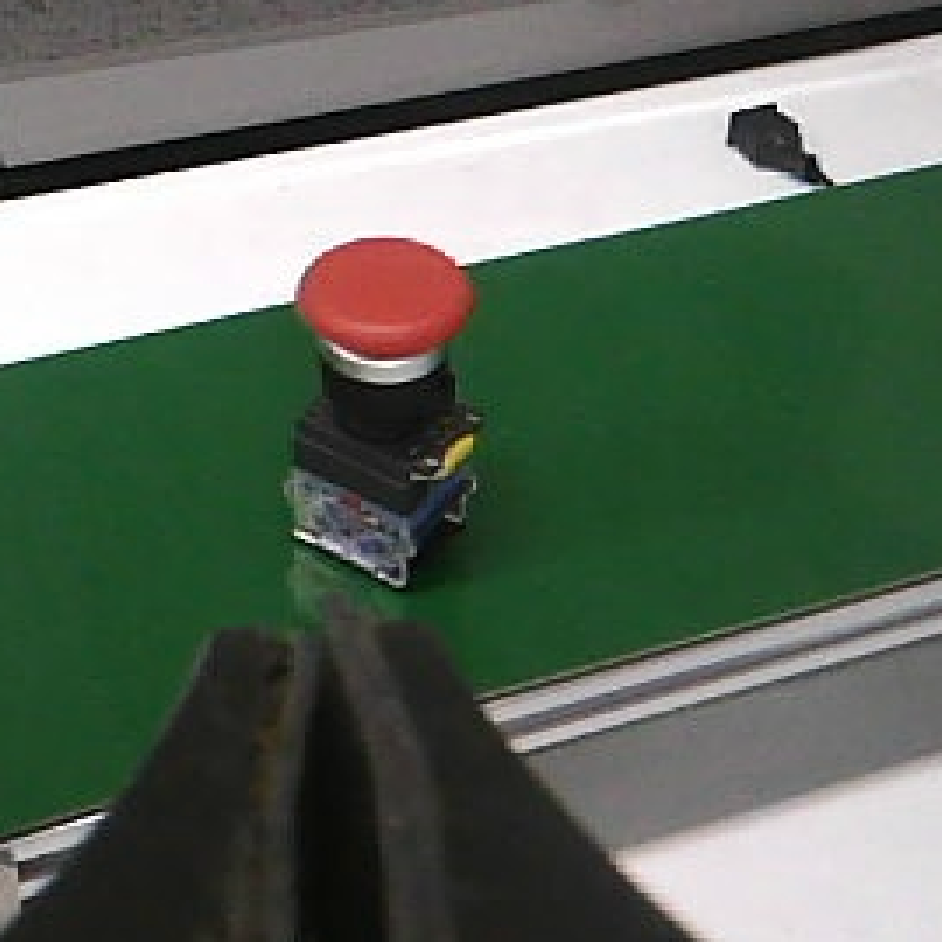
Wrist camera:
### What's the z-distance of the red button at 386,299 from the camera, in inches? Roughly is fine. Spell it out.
Fourteen inches

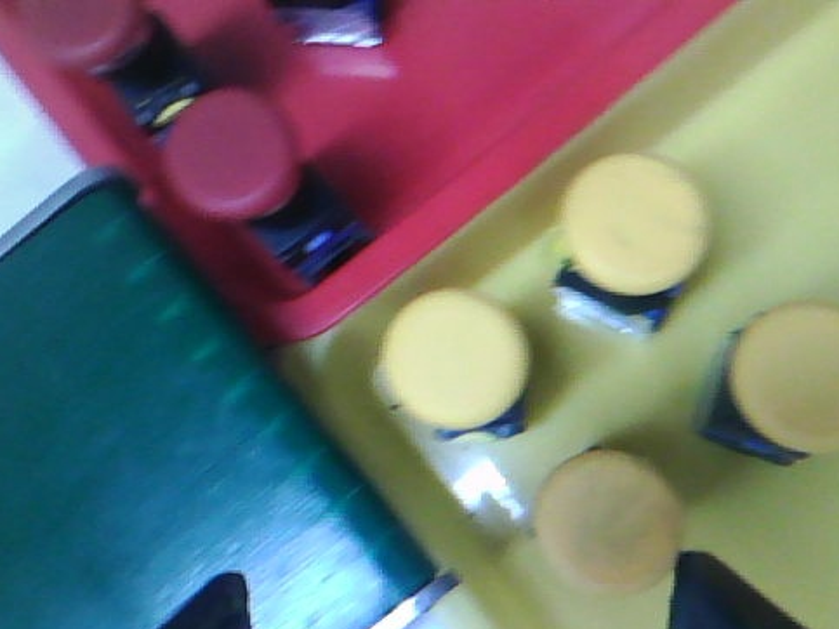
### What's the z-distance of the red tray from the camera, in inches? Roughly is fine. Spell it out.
Twelve inches

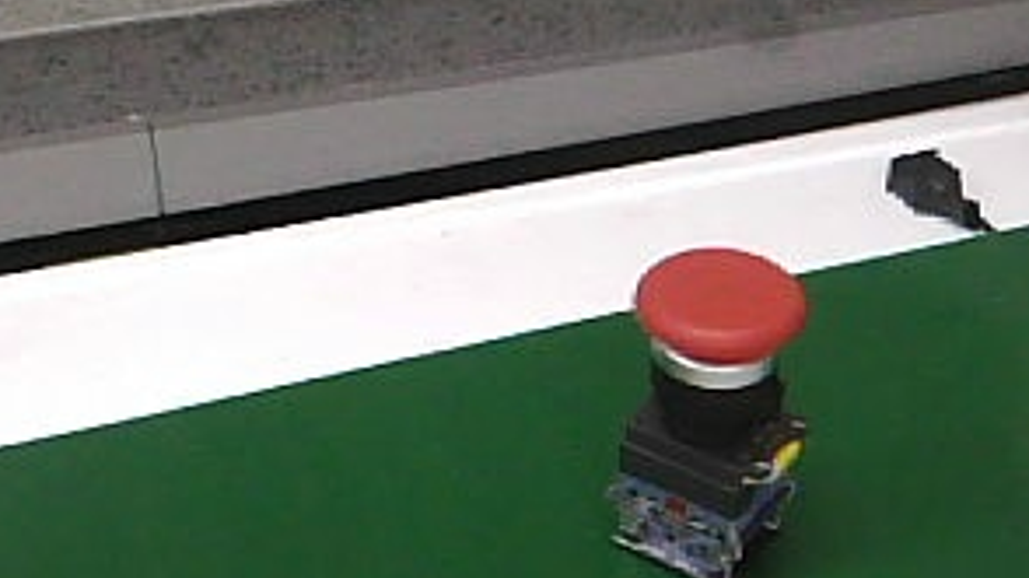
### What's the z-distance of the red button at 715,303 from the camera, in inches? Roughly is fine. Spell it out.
Fourteen inches

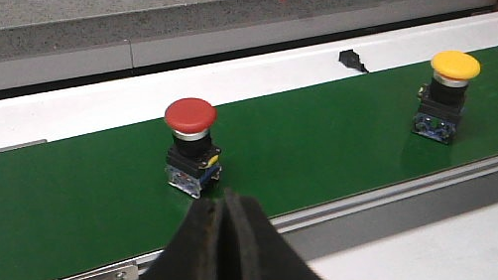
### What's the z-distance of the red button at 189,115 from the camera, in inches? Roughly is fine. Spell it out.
Fourteen inches

